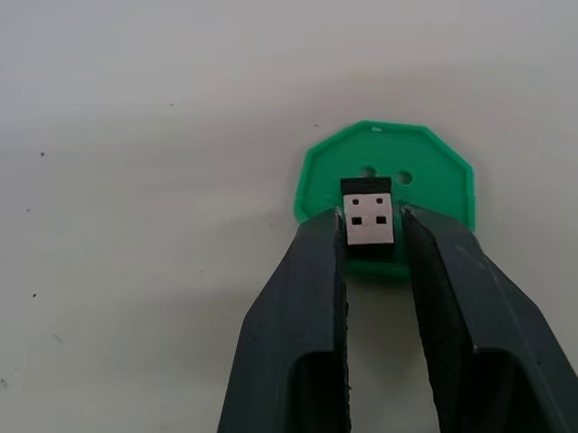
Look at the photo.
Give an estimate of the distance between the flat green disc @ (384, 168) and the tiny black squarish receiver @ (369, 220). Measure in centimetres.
2.3 centimetres
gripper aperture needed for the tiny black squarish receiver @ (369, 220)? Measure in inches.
0.5 inches
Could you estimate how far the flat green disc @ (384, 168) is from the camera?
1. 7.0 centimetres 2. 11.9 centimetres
2
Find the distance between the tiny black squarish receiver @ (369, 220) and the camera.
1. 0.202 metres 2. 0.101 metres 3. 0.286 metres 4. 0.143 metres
2
